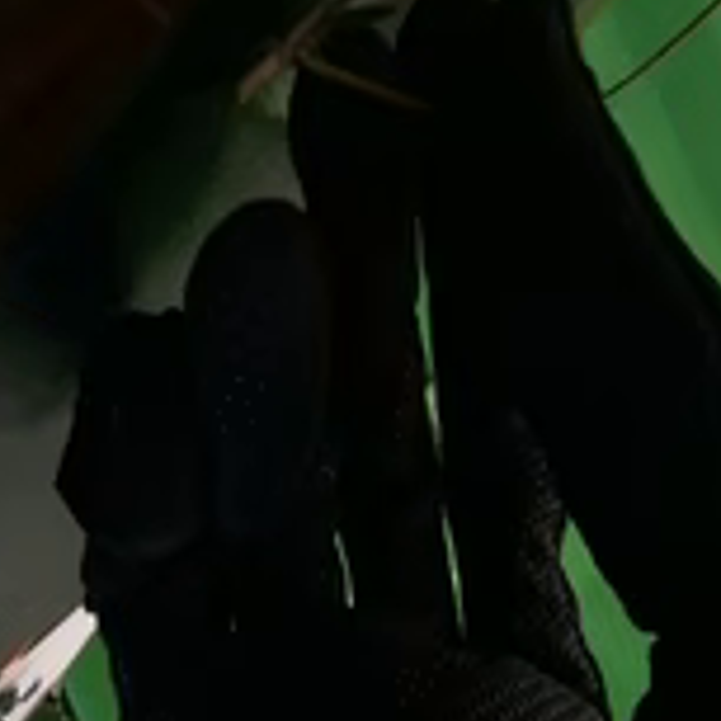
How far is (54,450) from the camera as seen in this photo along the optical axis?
0.450 ft

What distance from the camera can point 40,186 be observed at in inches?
2.82

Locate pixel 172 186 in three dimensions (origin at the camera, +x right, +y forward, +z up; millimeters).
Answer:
(-34, 97, 18)

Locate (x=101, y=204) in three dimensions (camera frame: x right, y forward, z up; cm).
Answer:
(-4.1, 8.5, 1.4)

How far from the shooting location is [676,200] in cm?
124.4

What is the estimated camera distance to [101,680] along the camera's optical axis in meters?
1.398

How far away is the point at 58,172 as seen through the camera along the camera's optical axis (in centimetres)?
7.3

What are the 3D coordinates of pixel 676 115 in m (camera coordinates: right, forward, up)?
(0.741, 1.239, 0.324)

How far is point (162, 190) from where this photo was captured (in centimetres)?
9.5

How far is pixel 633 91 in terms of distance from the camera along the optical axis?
1.263m

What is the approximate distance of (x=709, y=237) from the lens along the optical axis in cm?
122.8

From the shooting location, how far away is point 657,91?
124.9 centimetres
